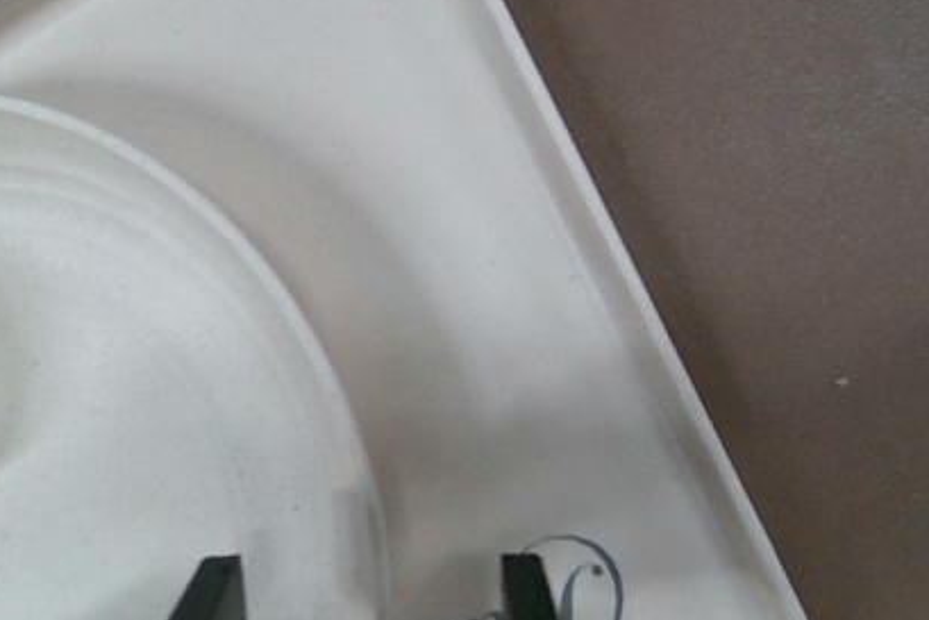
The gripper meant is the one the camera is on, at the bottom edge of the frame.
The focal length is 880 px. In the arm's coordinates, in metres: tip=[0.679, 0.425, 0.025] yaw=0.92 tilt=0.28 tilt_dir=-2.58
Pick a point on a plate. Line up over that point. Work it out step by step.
Plate: pixel (157, 421)
Spot straight below the gripper: (381, 585)
Error right in the image ≈ -0.053 m
Error up in the image ≈ 0.029 m
Image right, in the arm's axes = (cos(yaw), sin(yaw)) = (cos(0.92), sin(0.92)) = (0.606, 0.796)
Image up, in the arm's axes = (-sin(yaw), cos(yaw)) = (-0.796, 0.606)
Move = error right * image right + error up * image up = -0.053 * (0.606, 0.796) + 0.029 * (-0.796, 0.606) = (-0.055, -0.025) m
New position = tip + move = (0.679, 0.425) + (-0.055, -0.025) = (0.624, 0.400) m
Length of the move = sqrt((-0.055)^2 + (-0.025)^2) = 0.060 m
Lined up before the move (within 0.02 m)? 0.060 >= 0.02, so no
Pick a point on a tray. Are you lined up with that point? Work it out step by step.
Tray: pixel (278, 14)
Spot straight below the gripper: (381, 585)
Error right in the image ≈ -0.024 m
Error up in the image ≈ 0.115 m
Image right, in the arm's axes = (cos(yaw), sin(yaw)) = (cos(0.92), sin(0.92)) = (0.606, 0.796)
Image up, in the arm's axes = (-sin(yaw), cos(yaw)) = (-0.796, 0.606)
Move = error right * image right + error up * image up = -0.024 * (0.606, 0.796) + 0.115 * (-0.796, 0.606) = (-0.106, 0.051) m
New position = tip + move = (0.679, 0.425) + (-0.106, 0.051) = (0.573, 0.476) m
Length of the move = sqrt((-0.106)^2 + 0.051^2) = 0.118 m
Lined up (within 0.02 m)? 0.118 >= 0.02, so no
